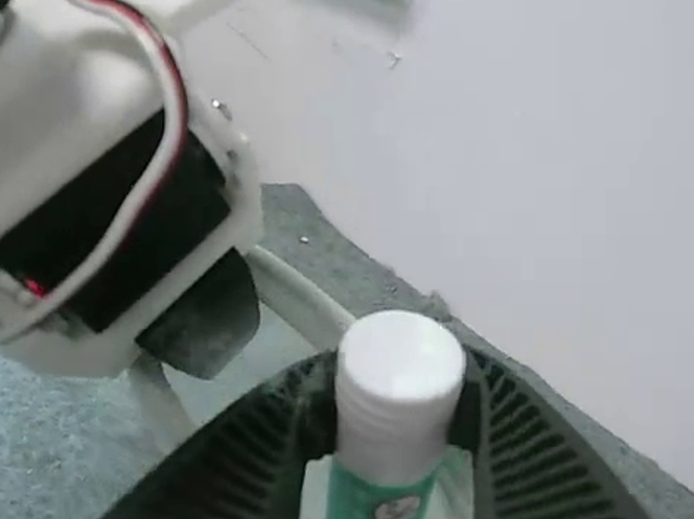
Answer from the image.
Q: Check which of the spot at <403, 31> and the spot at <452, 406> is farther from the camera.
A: the spot at <403, 31>
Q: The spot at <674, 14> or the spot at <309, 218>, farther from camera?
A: the spot at <309, 218>
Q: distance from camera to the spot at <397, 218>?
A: 65.2 centimetres
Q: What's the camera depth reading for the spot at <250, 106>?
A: 82.1 centimetres
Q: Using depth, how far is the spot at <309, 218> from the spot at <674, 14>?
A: 38.7 centimetres
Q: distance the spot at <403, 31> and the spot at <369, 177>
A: 14.6 centimetres
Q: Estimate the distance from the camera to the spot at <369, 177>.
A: 67.6 centimetres
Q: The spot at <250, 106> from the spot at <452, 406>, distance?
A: 75.0 centimetres
